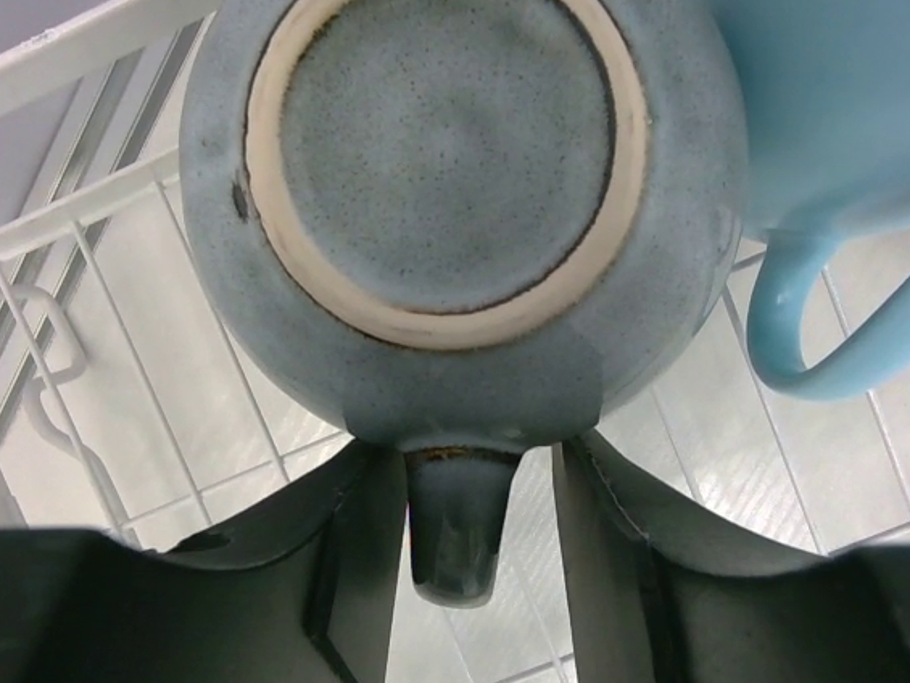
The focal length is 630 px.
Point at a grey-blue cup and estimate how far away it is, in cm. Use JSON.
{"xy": [464, 173], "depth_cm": 8.7}
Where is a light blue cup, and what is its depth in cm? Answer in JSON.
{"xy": [856, 49], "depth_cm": 8.0}
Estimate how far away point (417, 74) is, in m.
0.086
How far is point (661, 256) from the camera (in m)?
0.088
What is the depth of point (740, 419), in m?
0.210
